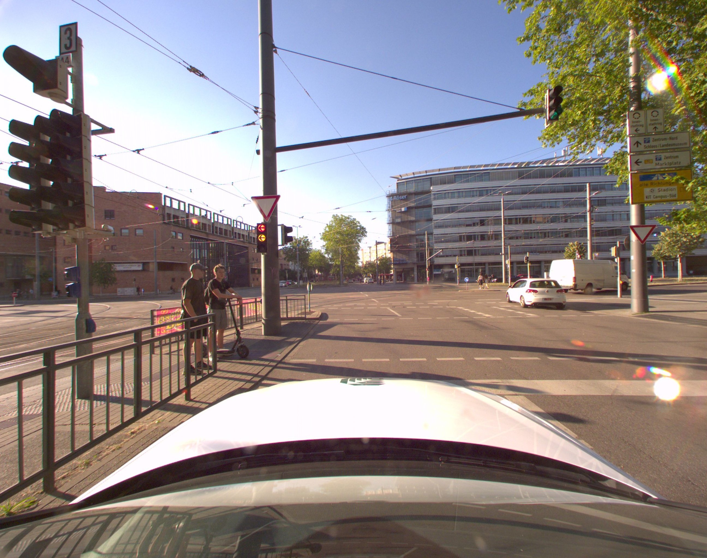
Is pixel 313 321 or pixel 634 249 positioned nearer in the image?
pixel 313 321

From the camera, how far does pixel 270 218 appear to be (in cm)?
752

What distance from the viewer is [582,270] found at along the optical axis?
62.9 feet

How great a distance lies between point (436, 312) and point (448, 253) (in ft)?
167

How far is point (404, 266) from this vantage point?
63669 millimetres

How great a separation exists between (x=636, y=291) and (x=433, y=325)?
21997 millimetres

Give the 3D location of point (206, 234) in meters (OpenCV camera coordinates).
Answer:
(-37.96, -10.58, 66.27)

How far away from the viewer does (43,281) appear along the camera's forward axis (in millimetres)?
45076

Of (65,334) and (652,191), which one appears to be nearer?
(65,334)

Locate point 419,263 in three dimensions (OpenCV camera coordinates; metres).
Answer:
(14.52, -3.30, 62.55)

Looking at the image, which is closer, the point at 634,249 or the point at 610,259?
the point at 610,259

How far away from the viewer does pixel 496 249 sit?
190 feet

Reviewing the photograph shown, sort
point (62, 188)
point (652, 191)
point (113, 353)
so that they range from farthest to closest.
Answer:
1. point (652, 191)
2. point (113, 353)
3. point (62, 188)

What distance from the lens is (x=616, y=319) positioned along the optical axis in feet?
29.6

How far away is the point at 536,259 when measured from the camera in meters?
57.4

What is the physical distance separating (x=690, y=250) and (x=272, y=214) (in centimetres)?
3950

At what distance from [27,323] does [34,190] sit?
597 inches

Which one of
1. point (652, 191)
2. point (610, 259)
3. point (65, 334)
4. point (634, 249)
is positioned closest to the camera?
point (65, 334)

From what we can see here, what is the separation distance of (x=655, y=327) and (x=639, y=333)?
50.6 inches

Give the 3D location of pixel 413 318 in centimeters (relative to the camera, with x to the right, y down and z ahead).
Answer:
(204, 154, 990)

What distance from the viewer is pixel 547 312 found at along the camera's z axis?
11.0m

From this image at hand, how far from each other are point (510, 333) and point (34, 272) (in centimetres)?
7003

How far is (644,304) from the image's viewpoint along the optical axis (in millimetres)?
12255
